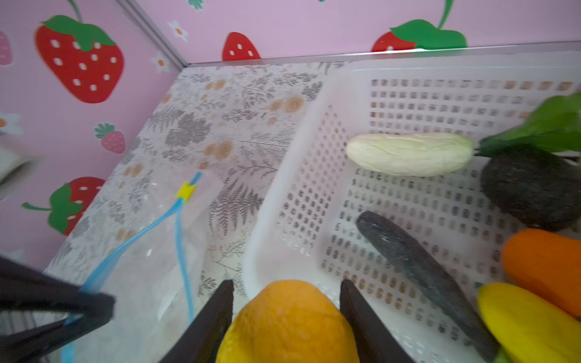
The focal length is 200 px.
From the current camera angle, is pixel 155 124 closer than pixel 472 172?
No

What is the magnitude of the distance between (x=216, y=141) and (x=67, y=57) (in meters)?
0.454

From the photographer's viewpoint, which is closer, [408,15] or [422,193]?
[422,193]

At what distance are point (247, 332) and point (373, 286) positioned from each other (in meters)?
0.213

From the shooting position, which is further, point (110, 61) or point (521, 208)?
point (110, 61)

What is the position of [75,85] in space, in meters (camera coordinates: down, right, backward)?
(-0.224, -0.559, -0.535)

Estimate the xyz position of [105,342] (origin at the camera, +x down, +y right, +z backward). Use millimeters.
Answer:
(265, -309, -346)

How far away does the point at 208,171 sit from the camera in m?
0.424

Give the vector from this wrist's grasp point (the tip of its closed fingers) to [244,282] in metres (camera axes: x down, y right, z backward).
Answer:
(0.039, -0.037, -0.089)

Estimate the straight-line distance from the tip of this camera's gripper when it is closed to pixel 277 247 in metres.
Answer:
0.119

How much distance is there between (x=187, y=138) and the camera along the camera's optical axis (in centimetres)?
50.7

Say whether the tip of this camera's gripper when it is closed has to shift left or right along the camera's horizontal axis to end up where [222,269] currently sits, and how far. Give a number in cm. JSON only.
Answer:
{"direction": "left", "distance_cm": 10.0}

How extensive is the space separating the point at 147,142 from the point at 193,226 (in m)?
0.347

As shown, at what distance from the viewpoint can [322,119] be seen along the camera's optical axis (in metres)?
0.235

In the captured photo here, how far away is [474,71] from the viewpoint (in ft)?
0.614

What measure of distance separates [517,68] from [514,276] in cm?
16.5

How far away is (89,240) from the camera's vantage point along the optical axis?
488 millimetres

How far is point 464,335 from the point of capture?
7.53 inches

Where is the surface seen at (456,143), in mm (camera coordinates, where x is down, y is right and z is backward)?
(-32, 180, -216)

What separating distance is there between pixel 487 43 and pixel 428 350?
16.27 inches

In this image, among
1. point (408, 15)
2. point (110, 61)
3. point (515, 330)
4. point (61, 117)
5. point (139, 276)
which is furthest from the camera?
point (110, 61)

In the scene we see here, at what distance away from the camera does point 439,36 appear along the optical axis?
338 mm

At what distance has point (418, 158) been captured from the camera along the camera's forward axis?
0.226m

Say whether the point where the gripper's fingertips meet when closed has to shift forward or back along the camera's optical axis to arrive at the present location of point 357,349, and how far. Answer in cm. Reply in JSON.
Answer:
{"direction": "back", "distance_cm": 2.3}

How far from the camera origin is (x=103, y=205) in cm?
52.7

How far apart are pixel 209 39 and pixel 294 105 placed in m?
0.376

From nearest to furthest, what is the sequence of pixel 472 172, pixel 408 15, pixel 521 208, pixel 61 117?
pixel 521 208
pixel 472 172
pixel 408 15
pixel 61 117
